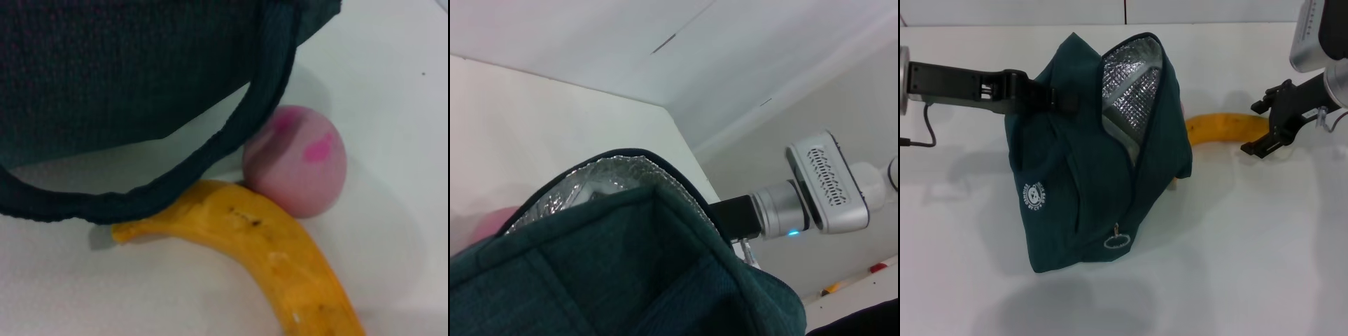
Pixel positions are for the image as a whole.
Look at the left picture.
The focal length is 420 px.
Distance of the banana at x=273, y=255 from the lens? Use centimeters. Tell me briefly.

20.6 cm.

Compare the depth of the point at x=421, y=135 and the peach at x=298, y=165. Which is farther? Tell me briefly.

The point at x=421, y=135 is the farther one.

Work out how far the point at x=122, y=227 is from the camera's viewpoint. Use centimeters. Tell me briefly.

22.2 cm or so.

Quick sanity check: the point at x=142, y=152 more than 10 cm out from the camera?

Yes

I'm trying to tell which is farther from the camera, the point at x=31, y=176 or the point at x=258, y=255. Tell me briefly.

The more distant is the point at x=31, y=176.

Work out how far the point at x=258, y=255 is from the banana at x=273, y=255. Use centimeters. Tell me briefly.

The distance is about 0.7 cm.

